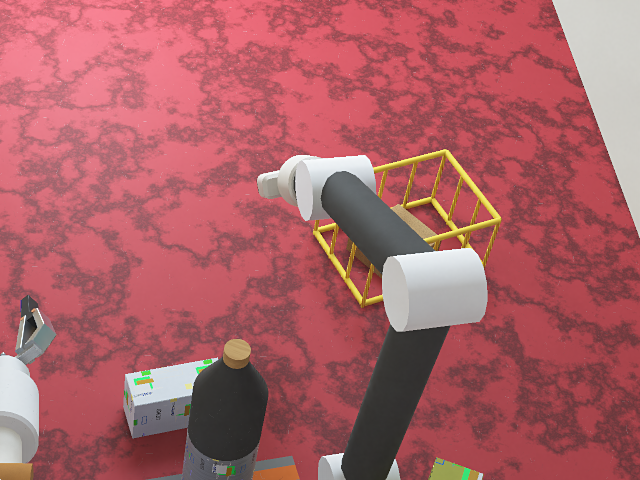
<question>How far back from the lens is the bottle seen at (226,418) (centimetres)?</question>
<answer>Roughly 146 cm from the viewpoint.</answer>
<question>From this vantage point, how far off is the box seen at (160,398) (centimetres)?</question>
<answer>Depth: 167 cm.</answer>
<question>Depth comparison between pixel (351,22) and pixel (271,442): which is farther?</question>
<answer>Pixel (351,22) is further away.</answer>
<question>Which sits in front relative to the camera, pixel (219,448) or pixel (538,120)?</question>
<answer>Looks like pixel (219,448).</answer>
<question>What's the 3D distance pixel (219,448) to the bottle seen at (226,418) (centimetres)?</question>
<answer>About 6 cm, straight-line.</answer>
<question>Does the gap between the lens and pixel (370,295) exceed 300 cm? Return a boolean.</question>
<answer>false</answer>
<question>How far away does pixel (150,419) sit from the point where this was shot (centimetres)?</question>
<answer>Depth: 169 cm.</answer>
